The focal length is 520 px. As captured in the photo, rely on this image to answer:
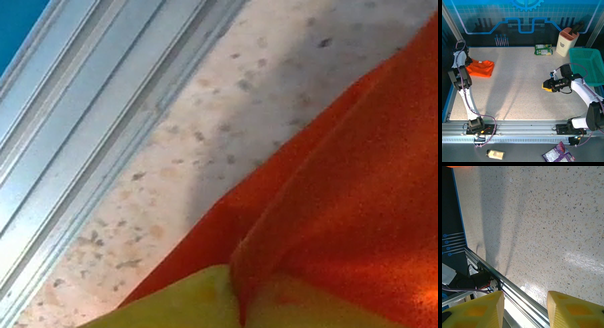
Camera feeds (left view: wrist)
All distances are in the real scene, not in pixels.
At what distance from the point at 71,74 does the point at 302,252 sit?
0.267ft

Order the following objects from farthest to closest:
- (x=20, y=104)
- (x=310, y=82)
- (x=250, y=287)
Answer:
(x=20, y=104)
(x=310, y=82)
(x=250, y=287)

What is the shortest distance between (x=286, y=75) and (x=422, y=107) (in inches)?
1.53

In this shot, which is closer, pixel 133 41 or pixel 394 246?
pixel 394 246

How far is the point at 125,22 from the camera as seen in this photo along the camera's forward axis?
13.6 centimetres

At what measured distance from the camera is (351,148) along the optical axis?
0.324 feet

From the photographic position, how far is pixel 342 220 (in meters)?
0.100

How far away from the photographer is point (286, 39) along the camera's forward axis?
12.5cm

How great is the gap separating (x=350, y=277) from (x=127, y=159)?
66 millimetres

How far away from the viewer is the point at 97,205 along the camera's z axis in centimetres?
14.4

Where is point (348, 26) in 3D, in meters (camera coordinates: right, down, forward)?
(0.031, -0.033, 0.121)

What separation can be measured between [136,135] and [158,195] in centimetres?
1.7

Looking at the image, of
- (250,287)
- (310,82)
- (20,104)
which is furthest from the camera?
(20,104)

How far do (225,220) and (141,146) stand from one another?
35 mm

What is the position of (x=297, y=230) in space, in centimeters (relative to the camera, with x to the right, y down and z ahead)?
(1.5, 1.2, 9.8)

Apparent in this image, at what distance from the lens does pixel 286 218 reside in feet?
0.320

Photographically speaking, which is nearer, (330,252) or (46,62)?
(330,252)

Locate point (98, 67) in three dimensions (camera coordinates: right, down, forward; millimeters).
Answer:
(-32, -26, 140)

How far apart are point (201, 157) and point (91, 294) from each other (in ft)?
0.163

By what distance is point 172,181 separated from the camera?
5.44 inches

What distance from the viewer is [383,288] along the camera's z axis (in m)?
0.105

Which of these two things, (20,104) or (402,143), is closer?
(402,143)

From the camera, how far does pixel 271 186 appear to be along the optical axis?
115 mm
